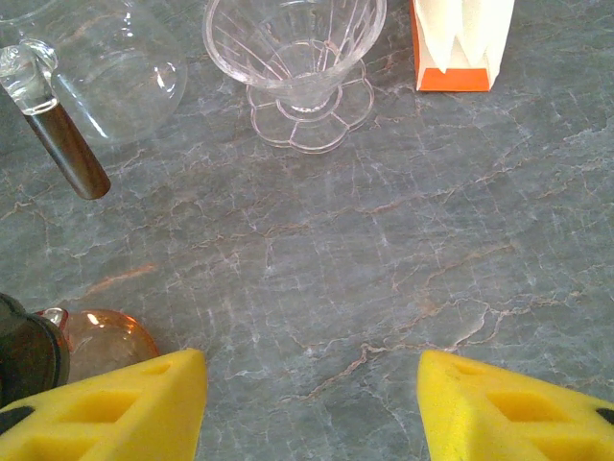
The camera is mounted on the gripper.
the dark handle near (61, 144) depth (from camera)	22.1cm.
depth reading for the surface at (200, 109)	30.2cm.
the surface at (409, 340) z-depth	22.7cm.
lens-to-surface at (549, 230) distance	23.7cm.
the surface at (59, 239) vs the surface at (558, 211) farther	The surface at (59, 239).
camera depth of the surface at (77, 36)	34.8cm.
